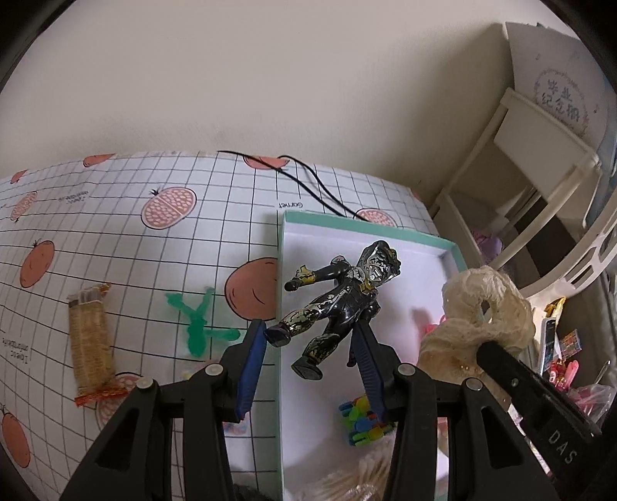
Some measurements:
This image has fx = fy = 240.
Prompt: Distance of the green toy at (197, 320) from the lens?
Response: 0.166 m

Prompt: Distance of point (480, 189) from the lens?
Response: 0.412 m

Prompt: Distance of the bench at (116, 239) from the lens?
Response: 0.189 m

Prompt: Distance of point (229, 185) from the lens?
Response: 0.273 m

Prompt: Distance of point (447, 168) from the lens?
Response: 0.391 m

